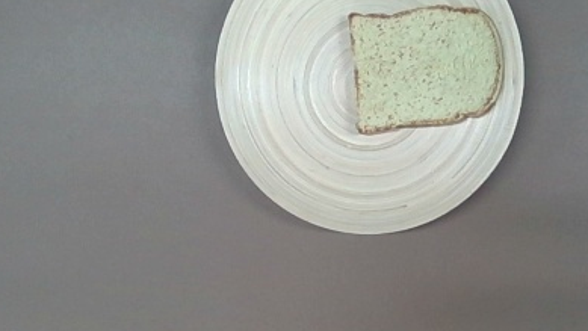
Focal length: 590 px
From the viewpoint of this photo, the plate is 0.597m away.
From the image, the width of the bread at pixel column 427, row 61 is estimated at 0.141m.
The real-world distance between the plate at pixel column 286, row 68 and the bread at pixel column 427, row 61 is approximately 0.143m.
